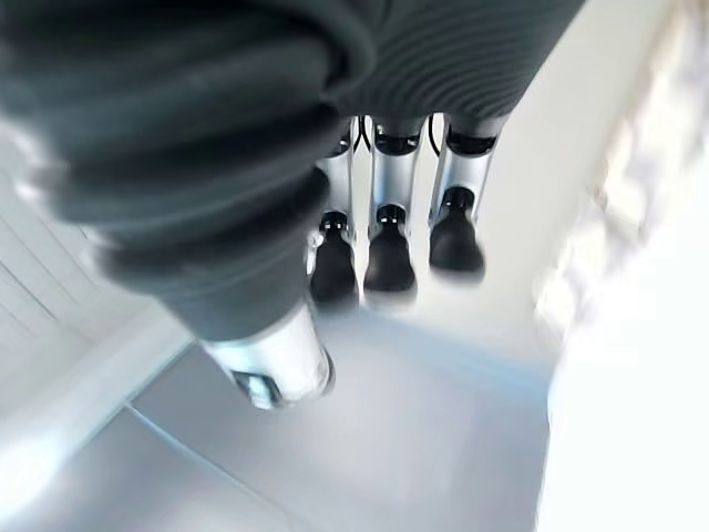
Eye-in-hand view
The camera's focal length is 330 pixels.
How far does pixel (511, 22) lie from the point of view of this shot, in cm? Number only.
7.3
Which one's nearer, pixel (163, 198) or pixel (139, 432)?
pixel (163, 198)
Depth reading at pixel (191, 165), in cm? Number only.
5.3
